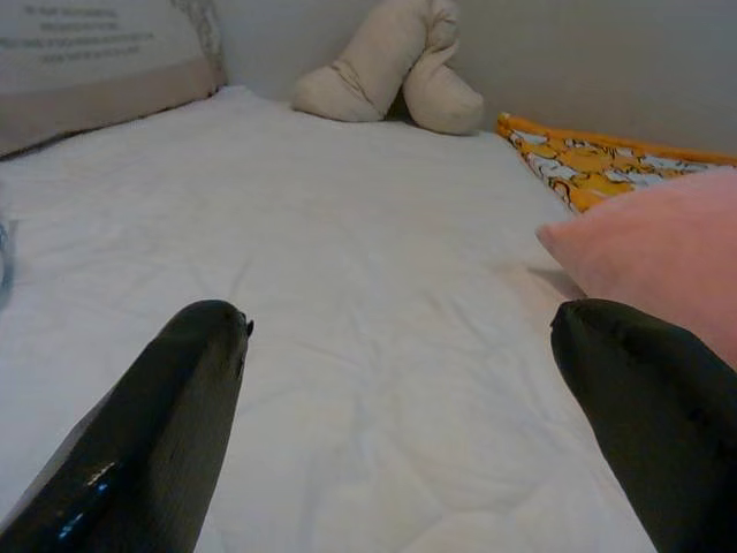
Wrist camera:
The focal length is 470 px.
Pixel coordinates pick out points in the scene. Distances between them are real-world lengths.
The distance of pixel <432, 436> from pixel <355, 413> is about 5.2cm.
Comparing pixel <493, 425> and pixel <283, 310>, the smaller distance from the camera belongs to pixel <493, 425>.
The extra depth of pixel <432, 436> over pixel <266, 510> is 5.1cm.
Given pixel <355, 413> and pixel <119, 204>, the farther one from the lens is pixel <119, 204>.
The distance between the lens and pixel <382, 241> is 54.6cm.
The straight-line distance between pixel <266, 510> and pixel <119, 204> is 42.3cm.
